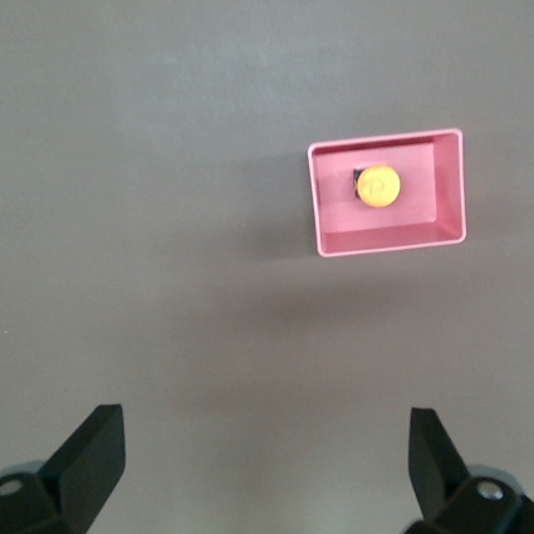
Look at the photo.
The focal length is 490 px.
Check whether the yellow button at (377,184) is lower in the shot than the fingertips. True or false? false
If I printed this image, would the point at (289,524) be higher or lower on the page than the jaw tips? lower
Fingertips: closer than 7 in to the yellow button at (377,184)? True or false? false
